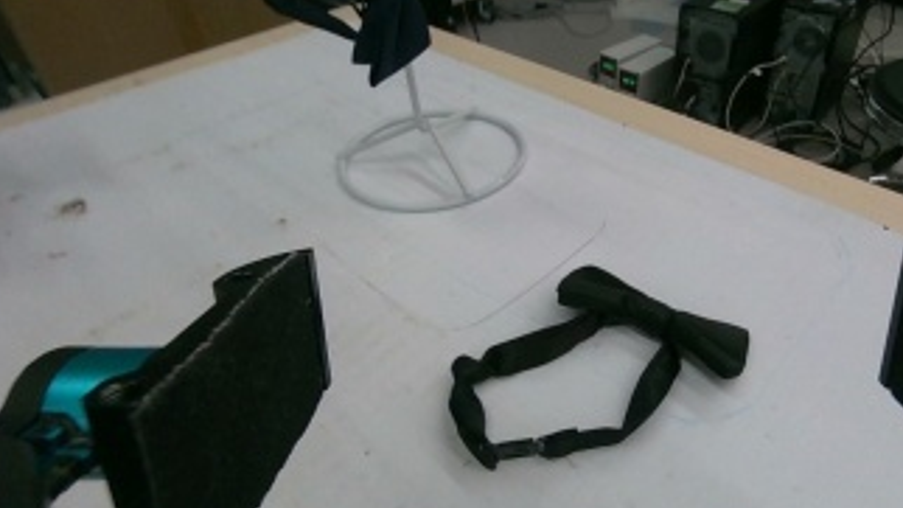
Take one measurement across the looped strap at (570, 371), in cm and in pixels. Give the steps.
True size: about 11.9 cm
Edges: (458, 434), (676, 312)
Size in pixels = sqrt((676 - 458)^2 + (434 - 312)^2) = 250 px
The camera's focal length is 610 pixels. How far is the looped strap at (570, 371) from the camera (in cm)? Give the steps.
Depth = focal length * true size / size in pixels = 610 * 11.9 / 250 = 29.0 cm
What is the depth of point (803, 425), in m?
0.269
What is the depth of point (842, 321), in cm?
31.5
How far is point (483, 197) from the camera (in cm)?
41.1
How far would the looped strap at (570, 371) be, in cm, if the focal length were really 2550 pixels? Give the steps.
Depth = focal length * true size / size in pixels = 2550 * 11.9 / 250 = 121.4 cm
